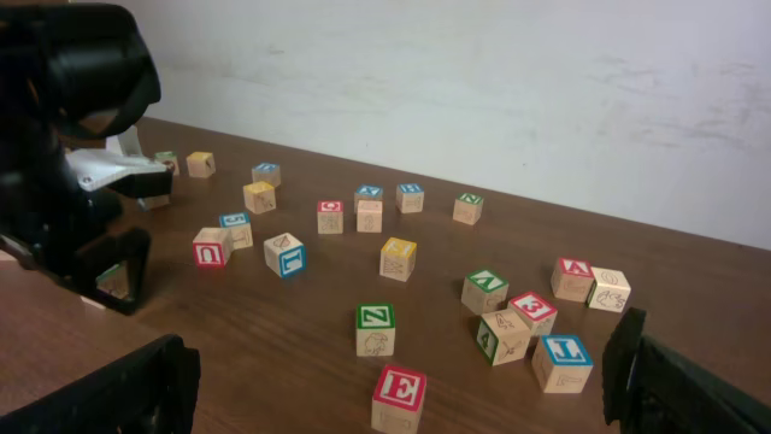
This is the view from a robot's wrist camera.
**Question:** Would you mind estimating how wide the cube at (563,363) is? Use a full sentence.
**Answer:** The cube at (563,363) measures 4.2 centimeters across.

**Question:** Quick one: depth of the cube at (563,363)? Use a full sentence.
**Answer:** The cube at (563,363) appears at a camera distance of 28.3 centimeters.

